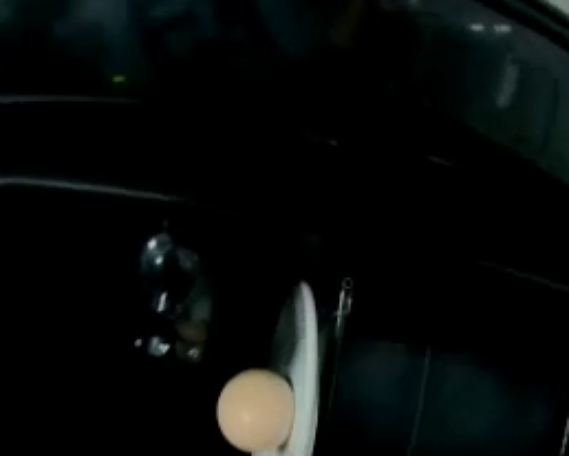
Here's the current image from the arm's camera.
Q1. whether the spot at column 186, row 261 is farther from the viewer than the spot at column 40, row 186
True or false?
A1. true

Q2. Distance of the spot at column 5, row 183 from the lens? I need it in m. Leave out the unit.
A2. 0.10

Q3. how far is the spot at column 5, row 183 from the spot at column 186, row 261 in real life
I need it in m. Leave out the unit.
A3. 0.07

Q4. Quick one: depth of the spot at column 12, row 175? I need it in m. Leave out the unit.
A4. 0.10

